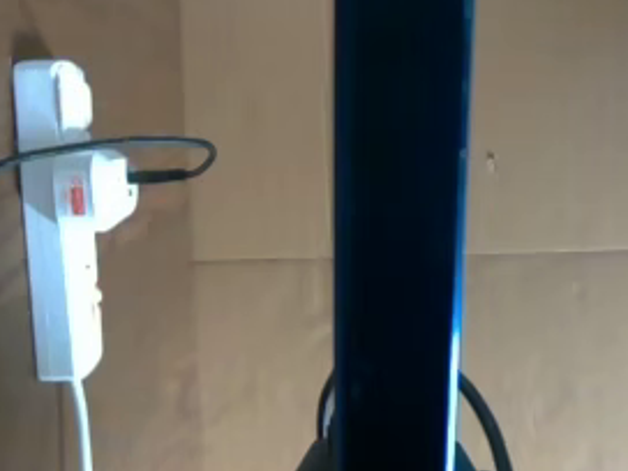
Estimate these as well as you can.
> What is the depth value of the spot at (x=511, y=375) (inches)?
36.1 inches
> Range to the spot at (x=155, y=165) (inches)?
31.7 inches
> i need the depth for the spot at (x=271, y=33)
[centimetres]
90.5 centimetres
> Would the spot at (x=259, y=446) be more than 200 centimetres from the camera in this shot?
no
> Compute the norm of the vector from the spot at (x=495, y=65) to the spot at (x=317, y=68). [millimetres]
213 millimetres
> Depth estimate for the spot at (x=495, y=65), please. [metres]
0.863 metres
